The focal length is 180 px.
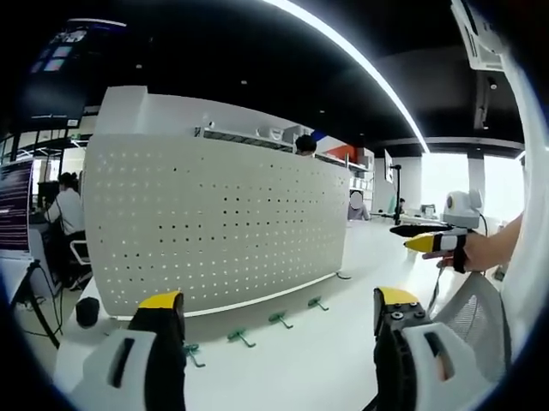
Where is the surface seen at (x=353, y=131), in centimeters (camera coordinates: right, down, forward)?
(187.0, -190.3, 386.4)

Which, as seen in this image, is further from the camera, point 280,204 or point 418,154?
point 418,154

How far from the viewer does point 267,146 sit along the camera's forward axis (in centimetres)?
300.9

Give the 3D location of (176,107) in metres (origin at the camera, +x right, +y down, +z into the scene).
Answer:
(-1.577, -1.591, 2.181)

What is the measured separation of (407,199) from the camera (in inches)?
171.13

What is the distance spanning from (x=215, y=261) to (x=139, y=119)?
2.748m

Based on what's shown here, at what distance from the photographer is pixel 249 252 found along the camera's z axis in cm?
39.0

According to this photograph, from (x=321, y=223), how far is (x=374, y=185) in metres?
5.202

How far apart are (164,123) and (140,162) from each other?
8.766 ft

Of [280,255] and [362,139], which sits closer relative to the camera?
[280,255]

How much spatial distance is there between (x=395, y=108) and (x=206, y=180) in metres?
3.931

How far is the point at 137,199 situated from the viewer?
0.248 metres

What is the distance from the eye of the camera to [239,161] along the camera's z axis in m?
0.354

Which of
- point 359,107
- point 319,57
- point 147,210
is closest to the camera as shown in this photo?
point 147,210

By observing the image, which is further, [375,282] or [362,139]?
[362,139]

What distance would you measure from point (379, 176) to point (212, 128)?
4719 millimetres

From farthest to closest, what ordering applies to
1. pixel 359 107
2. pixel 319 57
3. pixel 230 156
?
pixel 359 107 → pixel 319 57 → pixel 230 156

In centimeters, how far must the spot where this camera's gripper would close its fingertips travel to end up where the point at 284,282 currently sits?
36.8

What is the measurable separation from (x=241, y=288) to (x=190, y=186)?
253mm

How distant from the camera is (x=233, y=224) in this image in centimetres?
36.3

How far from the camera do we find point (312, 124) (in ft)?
11.907

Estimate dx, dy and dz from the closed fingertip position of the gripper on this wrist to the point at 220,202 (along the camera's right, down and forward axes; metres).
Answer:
(-0.109, -0.063, 0.217)

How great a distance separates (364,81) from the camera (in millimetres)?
2114

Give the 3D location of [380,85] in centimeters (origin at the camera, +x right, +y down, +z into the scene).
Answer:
(136.1, -164.0, 168.3)

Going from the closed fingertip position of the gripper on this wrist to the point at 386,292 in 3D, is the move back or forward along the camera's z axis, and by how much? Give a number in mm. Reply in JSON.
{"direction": "back", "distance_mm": 35}

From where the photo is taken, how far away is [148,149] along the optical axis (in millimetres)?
247

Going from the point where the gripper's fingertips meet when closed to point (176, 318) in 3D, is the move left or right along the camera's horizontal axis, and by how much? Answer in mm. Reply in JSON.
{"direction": "left", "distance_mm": 53}
